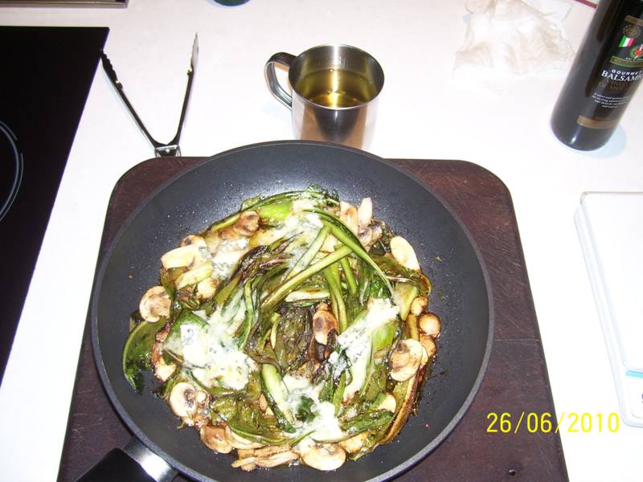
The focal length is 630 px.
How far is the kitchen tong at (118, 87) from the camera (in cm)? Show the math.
Edges: (101, 51), (180, 155)
Physical size: about 13.7 cm
Size in the image = sqrt((180 - 101)^2 + (155 - 51)^2) = 131 px
Depth = focal length * physical size / size in the image = 630 * 13.7 / 131 = 65.9 cm
